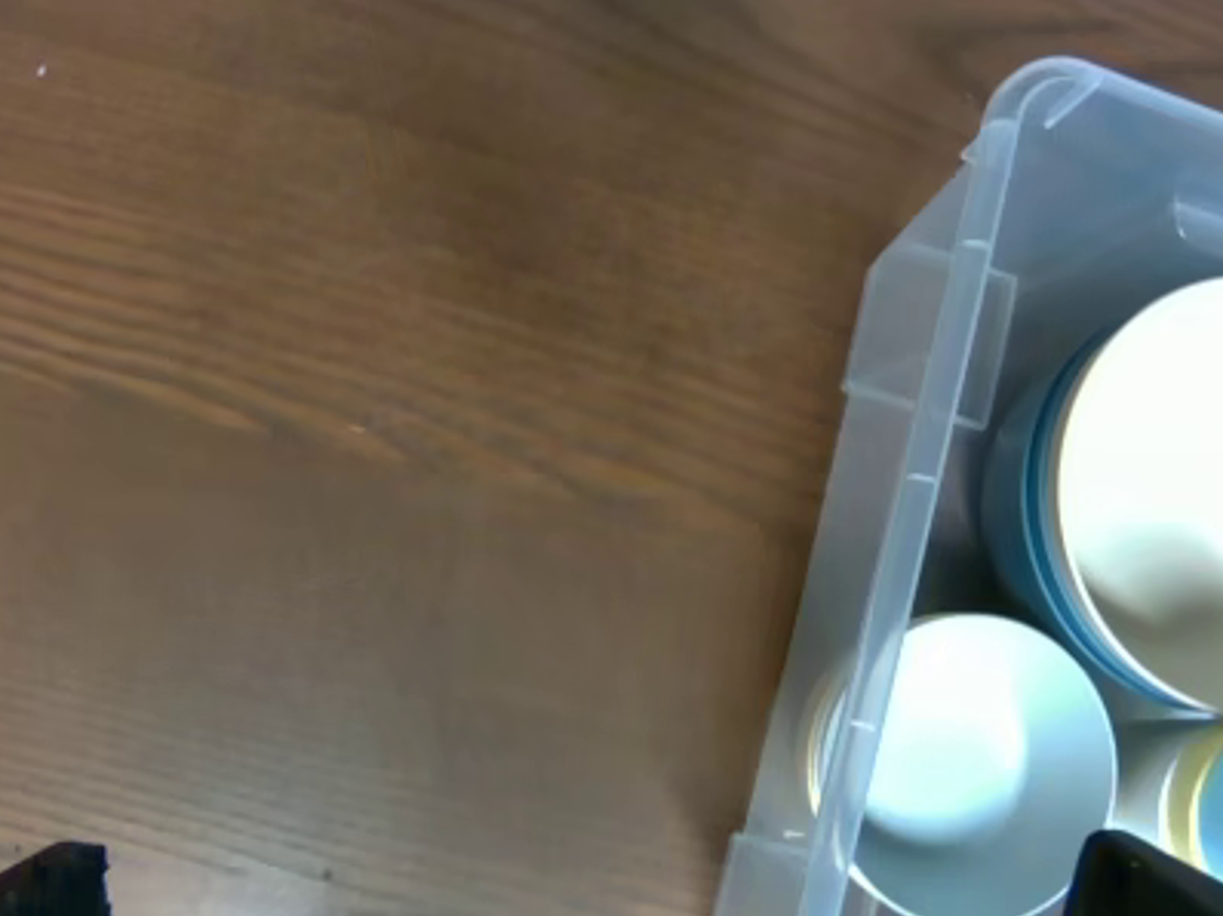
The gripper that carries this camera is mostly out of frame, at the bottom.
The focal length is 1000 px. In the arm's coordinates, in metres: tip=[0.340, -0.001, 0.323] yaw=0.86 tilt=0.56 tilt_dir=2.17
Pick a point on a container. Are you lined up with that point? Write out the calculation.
Container: at (1126, 195)
Spot straight below the gripper: (432, 678)
Gap right in the image ≈ 0.261 m
Gap up in the image ≈ 0.194 m
Image right, in the arm's axes = (cos(yaw), sin(yaw)) = (cos(0.86), sin(0.86)) = (0.652, 0.758)
Image up, in the arm's axes = (-sin(yaw), cos(yaw)) = (-0.758, 0.652)
Move = gap right × image right + gap up × image up = 0.261 × (0.652, 0.758) + 0.194 × (-0.758, 0.652) = (0.023, 0.324) m
Goal = tip + move = (0.340, -0.001) + (0.023, 0.324) = (0.363, 0.323) m
Distance to move = √(0.023² + 0.324²) = 0.325 m
Lined up (within 0.02 m)? 0.325 ≥ 0.02, so no
